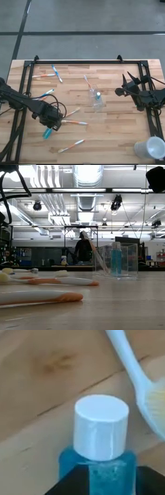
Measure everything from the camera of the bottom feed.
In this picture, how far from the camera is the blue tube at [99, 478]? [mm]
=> 122 mm
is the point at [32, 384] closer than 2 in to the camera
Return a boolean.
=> false
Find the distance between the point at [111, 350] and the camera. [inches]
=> 5.0 in
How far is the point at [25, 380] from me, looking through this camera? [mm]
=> 128 mm
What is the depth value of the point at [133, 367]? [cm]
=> 12.8 cm
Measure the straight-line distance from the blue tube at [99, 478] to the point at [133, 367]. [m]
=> 0.048 m
